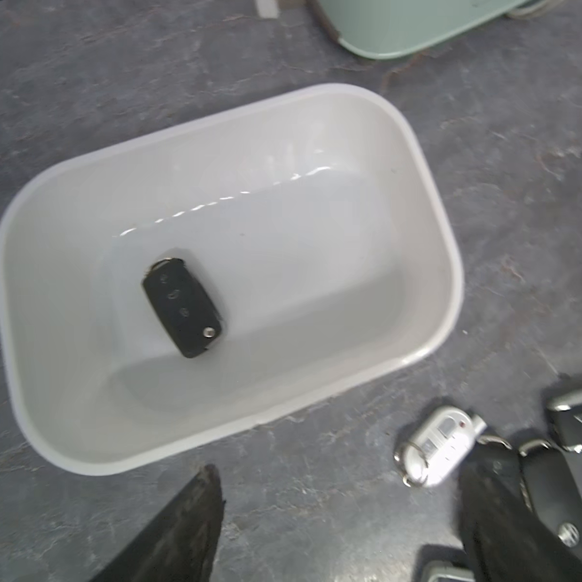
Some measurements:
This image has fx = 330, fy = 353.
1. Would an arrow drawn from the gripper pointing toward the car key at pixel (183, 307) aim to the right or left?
left
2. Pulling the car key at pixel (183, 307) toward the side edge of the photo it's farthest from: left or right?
right
